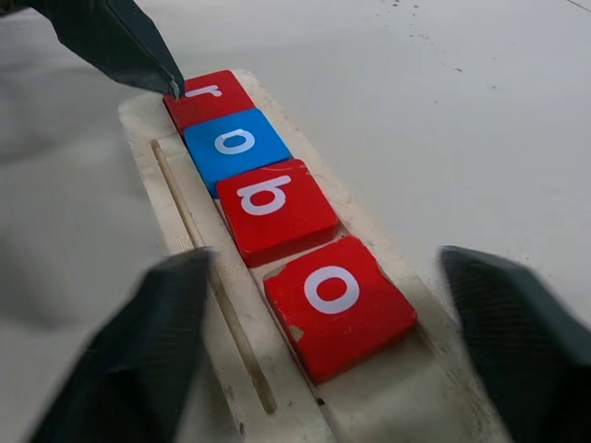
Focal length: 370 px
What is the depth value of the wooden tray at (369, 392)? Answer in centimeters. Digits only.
8.4
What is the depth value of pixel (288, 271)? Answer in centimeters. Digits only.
9.7
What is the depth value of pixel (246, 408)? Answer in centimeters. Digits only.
8.1
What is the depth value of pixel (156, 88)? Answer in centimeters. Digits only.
10.8
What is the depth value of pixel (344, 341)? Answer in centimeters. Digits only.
8.5
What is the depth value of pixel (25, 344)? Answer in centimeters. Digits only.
9.9
